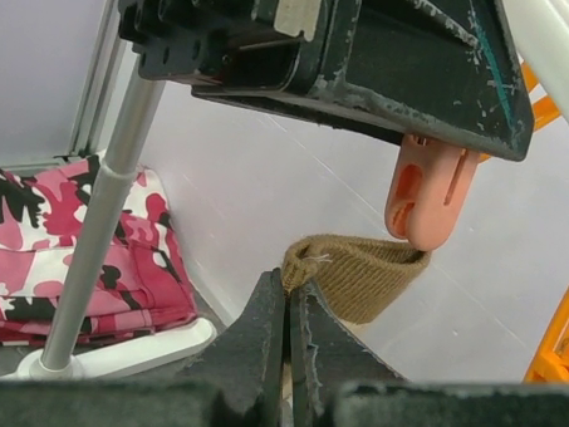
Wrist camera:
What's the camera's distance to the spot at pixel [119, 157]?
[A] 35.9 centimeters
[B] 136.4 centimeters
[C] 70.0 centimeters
[A] 35.9 centimeters
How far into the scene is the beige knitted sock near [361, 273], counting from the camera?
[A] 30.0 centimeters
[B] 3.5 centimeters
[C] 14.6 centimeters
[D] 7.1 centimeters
[C] 14.6 centimeters
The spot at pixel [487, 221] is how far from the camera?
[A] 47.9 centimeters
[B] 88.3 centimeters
[A] 47.9 centimeters
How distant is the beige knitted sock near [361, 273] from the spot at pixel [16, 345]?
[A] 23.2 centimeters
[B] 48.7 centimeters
[B] 48.7 centimeters
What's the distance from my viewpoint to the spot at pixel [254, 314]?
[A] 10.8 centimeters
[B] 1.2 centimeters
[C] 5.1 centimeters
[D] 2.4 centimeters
[A] 10.8 centimeters
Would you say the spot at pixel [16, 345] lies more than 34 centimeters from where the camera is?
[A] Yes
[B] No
[A] Yes
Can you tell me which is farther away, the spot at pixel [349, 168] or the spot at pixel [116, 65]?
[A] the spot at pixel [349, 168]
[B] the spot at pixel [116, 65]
[B] the spot at pixel [116, 65]
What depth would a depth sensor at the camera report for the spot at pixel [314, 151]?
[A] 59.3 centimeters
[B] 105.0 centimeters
[A] 59.3 centimeters
